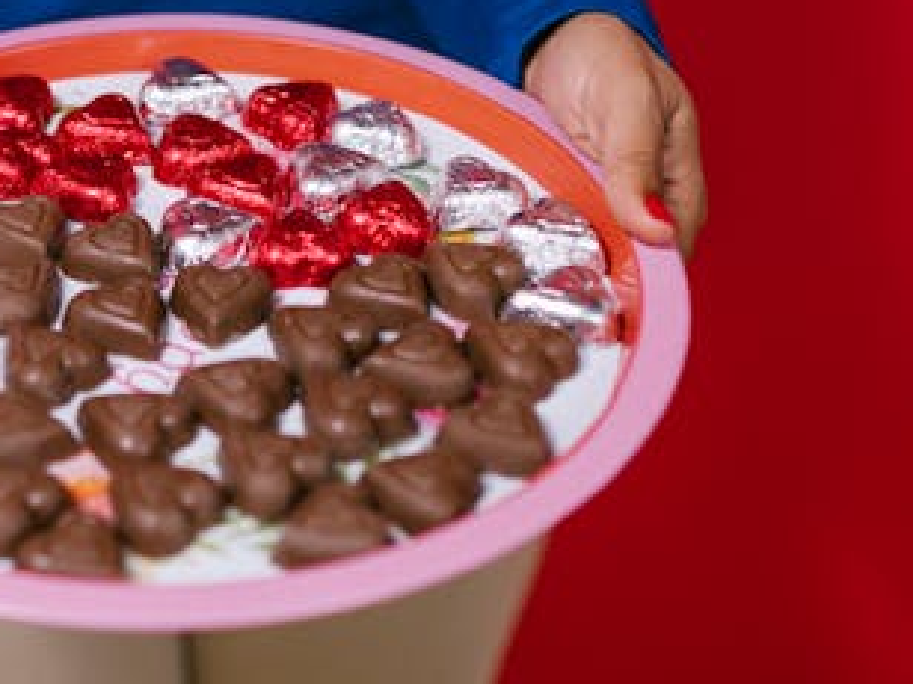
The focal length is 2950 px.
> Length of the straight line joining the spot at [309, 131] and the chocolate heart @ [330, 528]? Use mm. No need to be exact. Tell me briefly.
About 237mm, straight-line.
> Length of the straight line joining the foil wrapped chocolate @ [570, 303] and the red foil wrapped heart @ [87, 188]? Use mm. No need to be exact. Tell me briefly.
About 175mm, straight-line.
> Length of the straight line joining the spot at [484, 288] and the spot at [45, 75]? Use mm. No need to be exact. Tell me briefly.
About 225mm, straight-line.
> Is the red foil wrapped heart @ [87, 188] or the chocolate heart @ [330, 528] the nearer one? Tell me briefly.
The chocolate heart.
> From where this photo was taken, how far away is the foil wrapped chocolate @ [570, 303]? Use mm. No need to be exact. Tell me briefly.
960mm, roughly.
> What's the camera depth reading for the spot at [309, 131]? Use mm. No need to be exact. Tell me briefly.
About 1067mm from the camera.
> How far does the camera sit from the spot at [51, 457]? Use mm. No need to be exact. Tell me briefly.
Maybe 906mm.
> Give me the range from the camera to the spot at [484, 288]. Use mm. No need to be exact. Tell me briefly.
The spot at [484, 288] sits about 967mm away.
